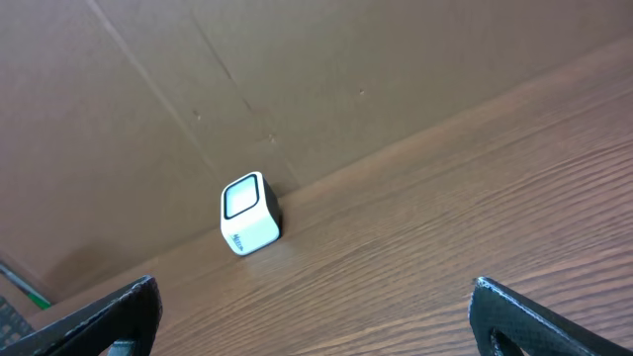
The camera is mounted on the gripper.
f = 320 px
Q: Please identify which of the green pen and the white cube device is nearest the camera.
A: white cube device
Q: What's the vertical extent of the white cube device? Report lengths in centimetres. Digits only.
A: 8.4
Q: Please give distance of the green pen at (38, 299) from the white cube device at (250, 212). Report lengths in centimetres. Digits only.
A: 79.5
